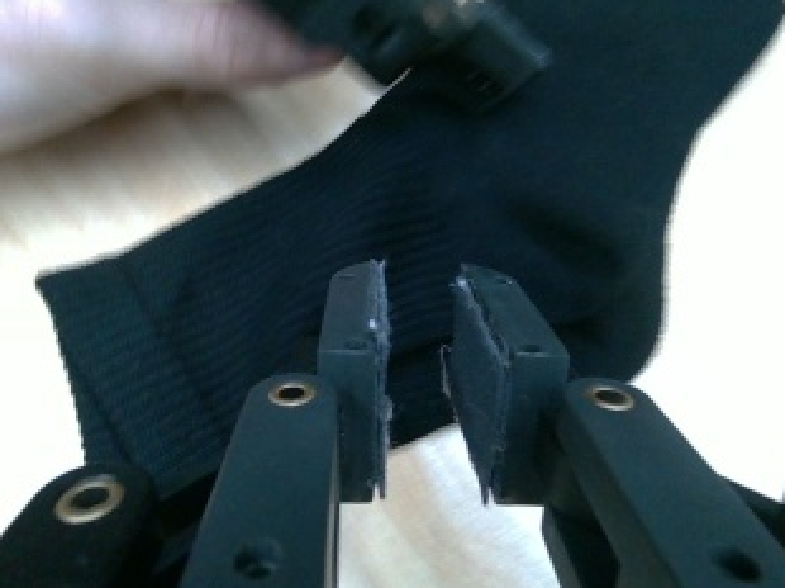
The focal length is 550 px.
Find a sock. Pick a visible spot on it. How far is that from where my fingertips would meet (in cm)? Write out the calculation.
Where the fingertips would meet: pixel (416, 333), depth: about 11.2 cm
Sock: pixel (522, 188), depth: about 16.0 cm
Forward = object depth - fingertip depth = 16.0 - 11.2 = 4.8 cm
Right of the fingertips: about 3.5 cm
Down from the fingertips: about -3.9 cm
Total distance = sqrt(forward^2 + right^2 + down^2) = sqrt(4.8^2 + 3.5^2 + (-3.9)^2) = 7.1 cm
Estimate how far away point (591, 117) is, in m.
0.17
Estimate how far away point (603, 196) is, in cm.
16.0
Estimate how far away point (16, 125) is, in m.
0.15
